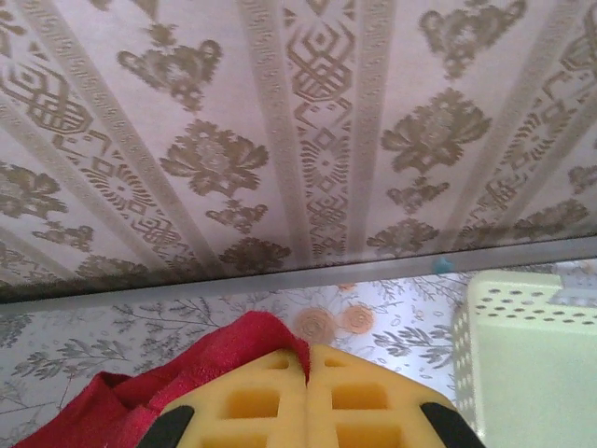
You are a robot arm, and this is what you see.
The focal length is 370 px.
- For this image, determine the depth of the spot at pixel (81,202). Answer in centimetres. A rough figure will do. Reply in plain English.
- About 26 centimetres.
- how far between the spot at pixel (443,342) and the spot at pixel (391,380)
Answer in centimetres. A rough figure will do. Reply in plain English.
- Looks like 28 centimetres.
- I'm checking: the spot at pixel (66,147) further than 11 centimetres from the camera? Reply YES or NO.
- YES
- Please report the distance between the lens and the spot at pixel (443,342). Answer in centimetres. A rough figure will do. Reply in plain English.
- It's about 32 centimetres away.
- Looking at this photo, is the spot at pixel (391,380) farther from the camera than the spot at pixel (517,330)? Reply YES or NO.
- NO
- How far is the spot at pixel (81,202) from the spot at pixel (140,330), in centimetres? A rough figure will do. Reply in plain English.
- ~15 centimetres
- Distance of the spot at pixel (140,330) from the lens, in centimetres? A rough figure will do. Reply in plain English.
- About 34 centimetres.
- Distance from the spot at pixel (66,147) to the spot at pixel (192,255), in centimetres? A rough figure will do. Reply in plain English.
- It's about 15 centimetres.
